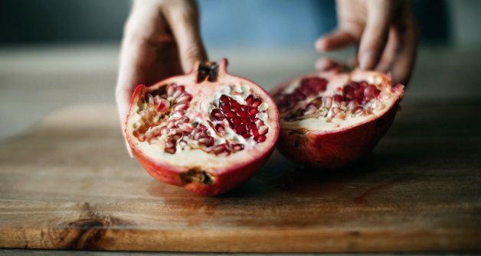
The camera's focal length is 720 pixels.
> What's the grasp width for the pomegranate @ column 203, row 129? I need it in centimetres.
9.5cm
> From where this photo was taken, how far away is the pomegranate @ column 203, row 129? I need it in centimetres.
44.9cm
